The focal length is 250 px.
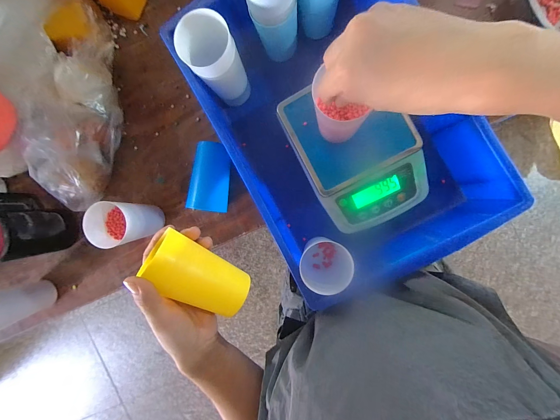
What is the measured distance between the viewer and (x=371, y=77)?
0.169m

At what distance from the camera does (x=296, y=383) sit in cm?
21.2

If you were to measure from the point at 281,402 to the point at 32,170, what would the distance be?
0.496 meters

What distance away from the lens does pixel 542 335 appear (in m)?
1.222

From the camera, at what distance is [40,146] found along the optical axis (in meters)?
0.389

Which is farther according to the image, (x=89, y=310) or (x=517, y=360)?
(x=89, y=310)

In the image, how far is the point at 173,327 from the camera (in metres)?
0.247

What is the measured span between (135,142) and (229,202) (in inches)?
8.21

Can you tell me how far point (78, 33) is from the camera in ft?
1.377

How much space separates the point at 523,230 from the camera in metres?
1.179

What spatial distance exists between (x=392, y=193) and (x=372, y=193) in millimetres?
27

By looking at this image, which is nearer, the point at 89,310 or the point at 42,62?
the point at 42,62

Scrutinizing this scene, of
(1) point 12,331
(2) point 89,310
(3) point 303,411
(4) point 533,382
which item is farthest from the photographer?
(2) point 89,310

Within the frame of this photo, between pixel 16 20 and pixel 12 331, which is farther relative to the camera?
pixel 12 331

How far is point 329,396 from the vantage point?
187mm

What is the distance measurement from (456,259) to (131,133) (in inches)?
56.48

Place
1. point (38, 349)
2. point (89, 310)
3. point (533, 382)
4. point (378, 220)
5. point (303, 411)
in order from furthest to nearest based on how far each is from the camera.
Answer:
point (38, 349) → point (89, 310) → point (378, 220) → point (303, 411) → point (533, 382)

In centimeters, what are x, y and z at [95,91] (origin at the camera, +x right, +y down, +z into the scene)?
(-29.2, -18.8, 39.3)

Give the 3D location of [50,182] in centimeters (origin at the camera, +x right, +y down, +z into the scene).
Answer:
(-38.3, -4.6, 41.2)

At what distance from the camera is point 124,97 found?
0.449 m

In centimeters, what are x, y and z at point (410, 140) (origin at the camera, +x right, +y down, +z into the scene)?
(16.7, -8.9, 31.9)

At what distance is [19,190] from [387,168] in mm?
710

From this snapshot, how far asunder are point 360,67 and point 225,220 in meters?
0.317
